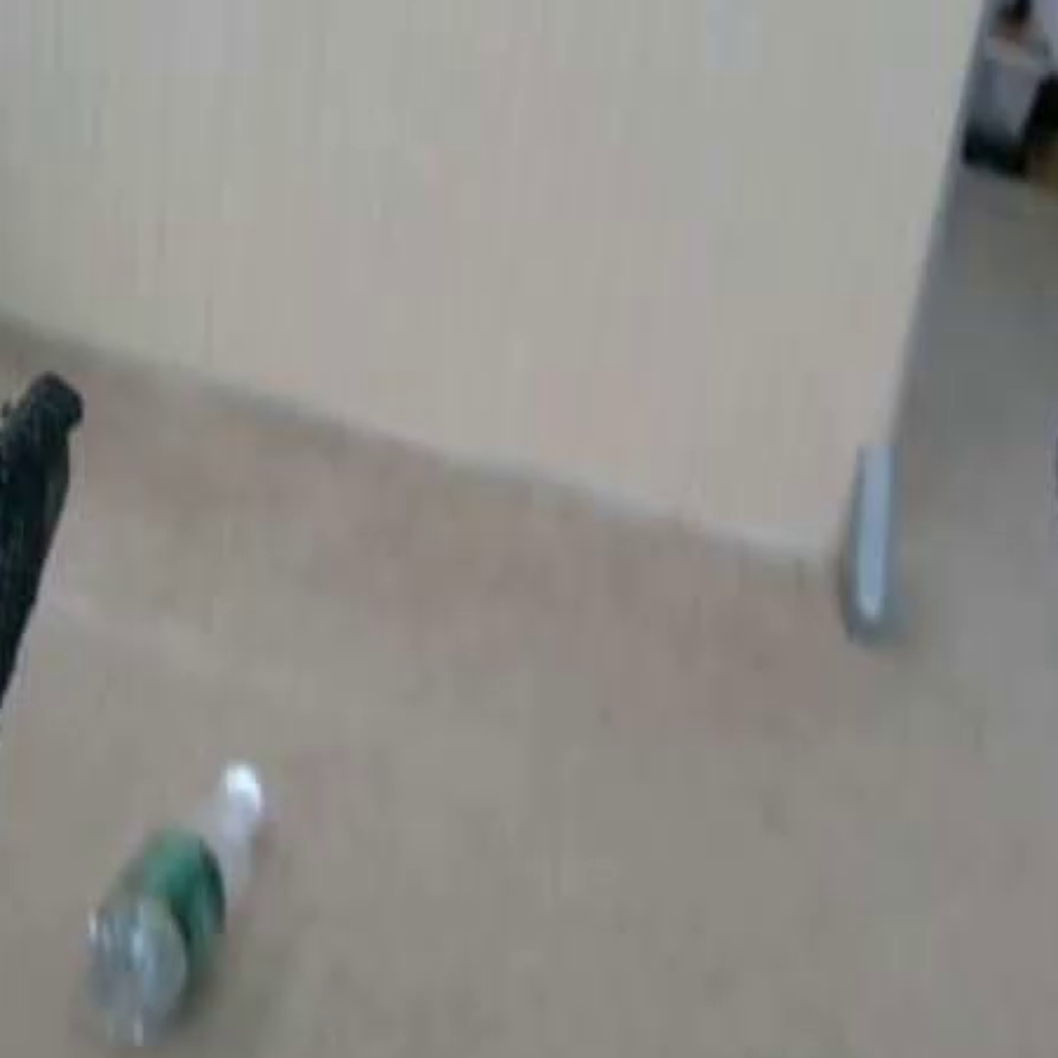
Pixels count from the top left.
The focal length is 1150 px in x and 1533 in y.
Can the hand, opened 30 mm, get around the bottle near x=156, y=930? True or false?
false
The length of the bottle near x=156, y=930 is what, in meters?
0.159 m
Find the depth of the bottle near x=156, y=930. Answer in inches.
23.8 in
